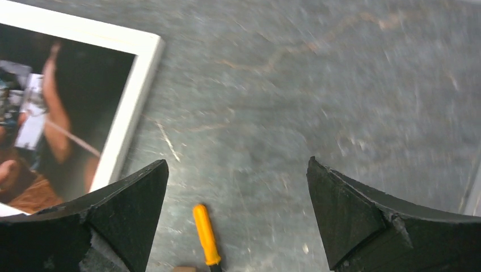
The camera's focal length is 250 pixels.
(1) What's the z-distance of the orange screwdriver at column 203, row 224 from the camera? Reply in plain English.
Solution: The distance from the camera to the orange screwdriver at column 203, row 224 is 12.2 in.
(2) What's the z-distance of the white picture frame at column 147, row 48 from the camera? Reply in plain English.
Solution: The white picture frame at column 147, row 48 is at a depth of 13.9 in.
